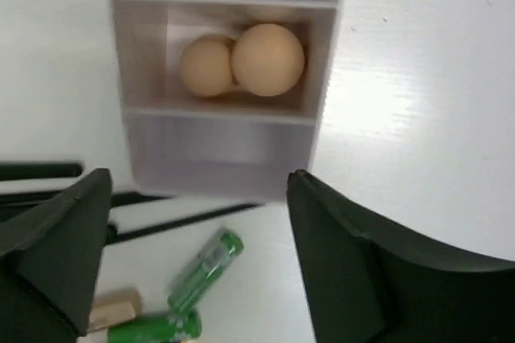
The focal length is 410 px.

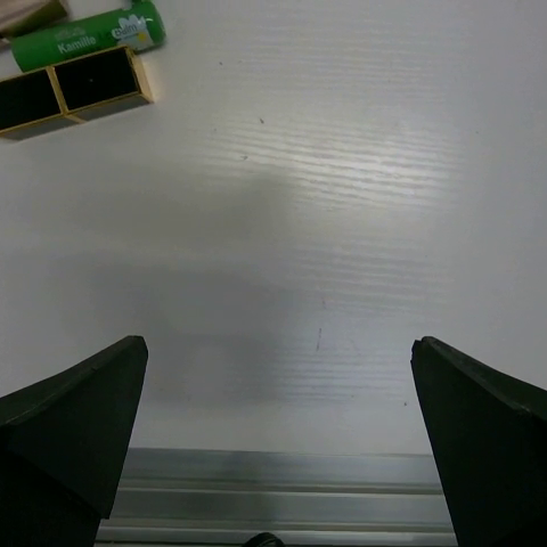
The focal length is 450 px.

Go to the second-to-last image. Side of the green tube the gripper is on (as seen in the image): right
